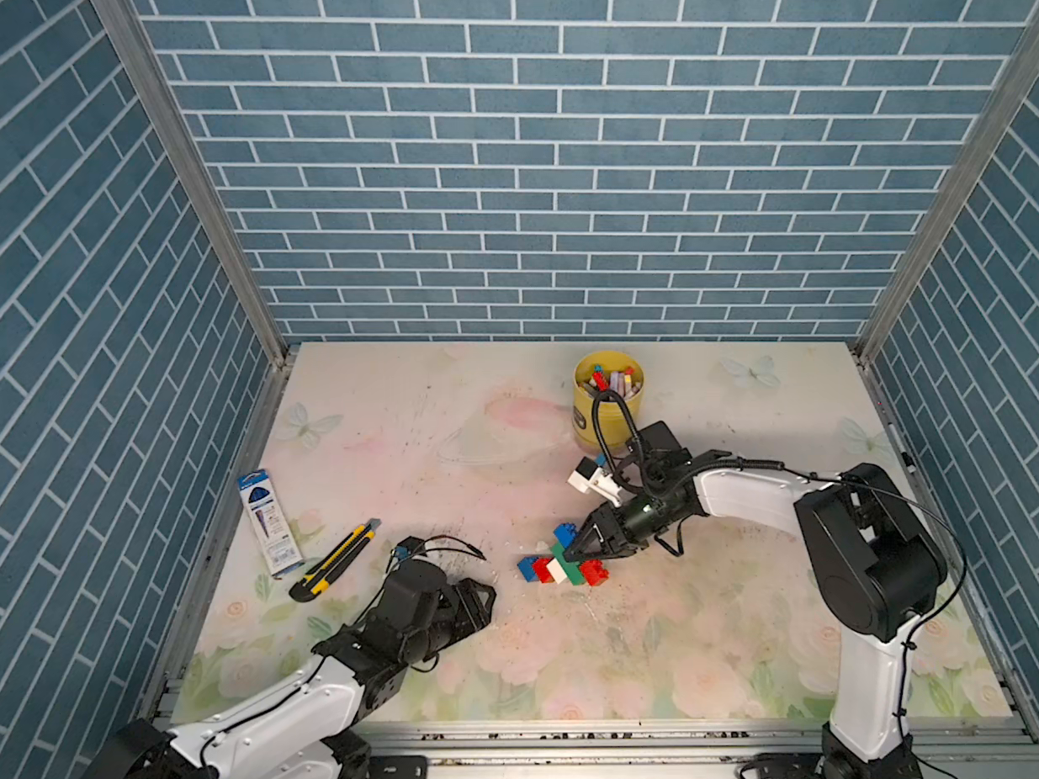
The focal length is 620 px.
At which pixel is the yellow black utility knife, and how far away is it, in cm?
(316, 580), 90.8 cm
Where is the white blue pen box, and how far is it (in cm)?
(274, 534), 95.9 cm
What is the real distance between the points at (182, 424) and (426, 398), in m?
0.393
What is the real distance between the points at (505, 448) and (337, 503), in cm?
29.1
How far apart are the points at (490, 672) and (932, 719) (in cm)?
59.4
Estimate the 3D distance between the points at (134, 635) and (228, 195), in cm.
67.4
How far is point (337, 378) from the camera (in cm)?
119.4
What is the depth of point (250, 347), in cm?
118.6
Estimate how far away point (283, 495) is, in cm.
102.0
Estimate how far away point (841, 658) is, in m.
0.614
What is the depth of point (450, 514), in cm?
100.5
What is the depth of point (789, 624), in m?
0.891
